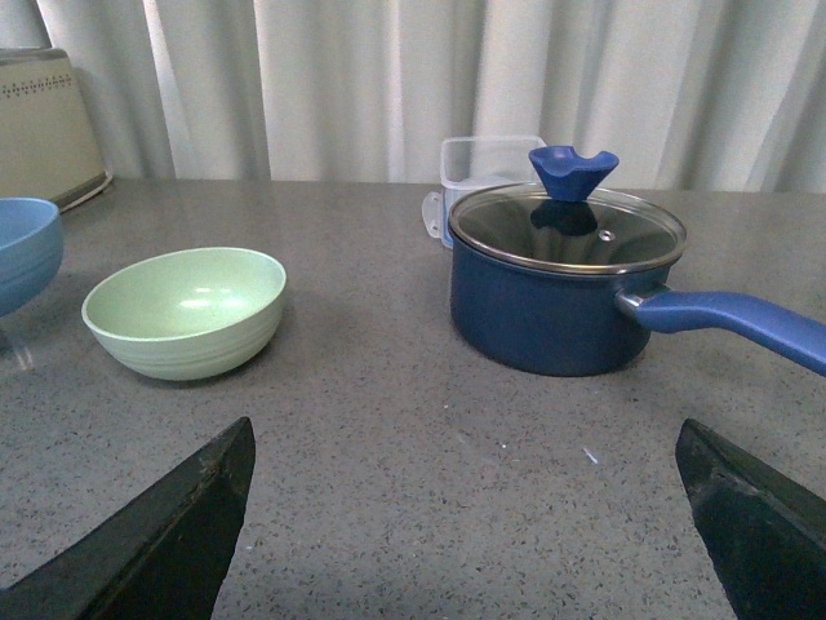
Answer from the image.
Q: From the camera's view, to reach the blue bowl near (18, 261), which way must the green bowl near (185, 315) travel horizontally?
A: left
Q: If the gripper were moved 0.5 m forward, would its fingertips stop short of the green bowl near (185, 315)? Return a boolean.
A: False
